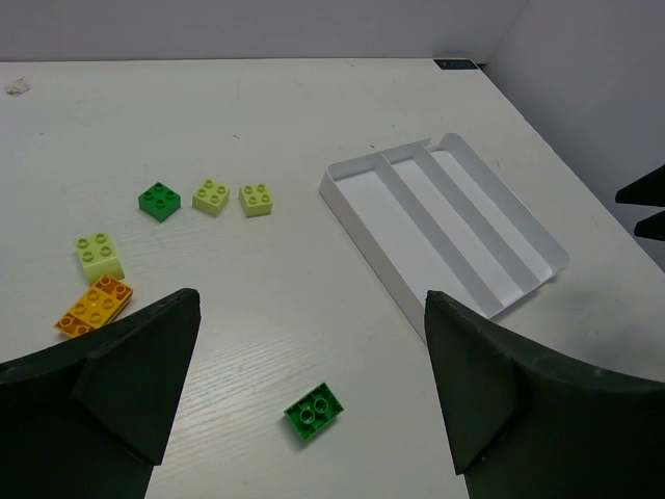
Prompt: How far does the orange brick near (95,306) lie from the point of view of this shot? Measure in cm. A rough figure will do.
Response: around 37cm

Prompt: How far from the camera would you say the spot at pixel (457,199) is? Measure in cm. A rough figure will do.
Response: around 59cm

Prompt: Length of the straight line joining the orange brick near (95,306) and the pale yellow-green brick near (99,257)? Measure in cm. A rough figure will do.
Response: around 5cm

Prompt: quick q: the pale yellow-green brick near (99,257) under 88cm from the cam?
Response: yes

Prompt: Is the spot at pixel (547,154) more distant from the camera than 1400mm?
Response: no

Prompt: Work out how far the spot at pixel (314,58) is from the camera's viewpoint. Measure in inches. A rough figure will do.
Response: around 28in

